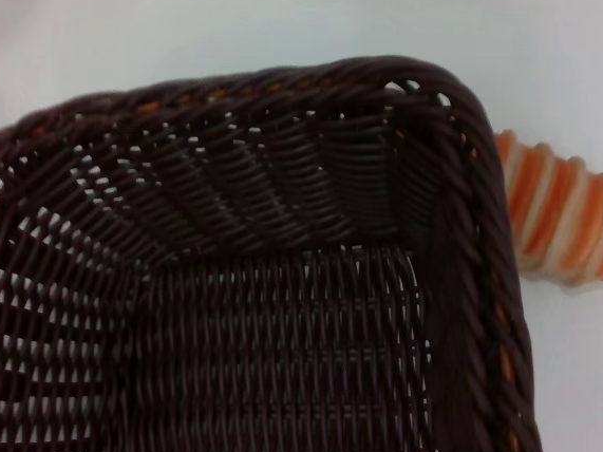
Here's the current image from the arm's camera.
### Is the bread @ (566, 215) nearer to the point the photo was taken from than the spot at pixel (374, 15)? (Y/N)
Y

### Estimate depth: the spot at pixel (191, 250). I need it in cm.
35.2

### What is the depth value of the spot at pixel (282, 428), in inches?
12.7

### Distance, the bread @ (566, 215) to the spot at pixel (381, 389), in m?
0.122

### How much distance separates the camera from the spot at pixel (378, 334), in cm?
33.0

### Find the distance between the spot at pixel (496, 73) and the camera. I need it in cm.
37.6

